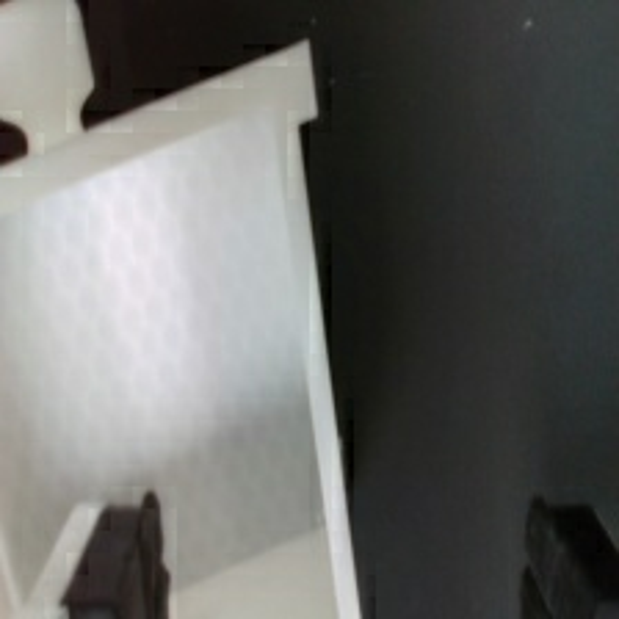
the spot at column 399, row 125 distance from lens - 12.7 centimetres
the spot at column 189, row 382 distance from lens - 13.1 centimetres
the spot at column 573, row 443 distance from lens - 14.7 centimetres
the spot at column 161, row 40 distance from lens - 11.8 centimetres
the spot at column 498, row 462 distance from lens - 14.6 centimetres
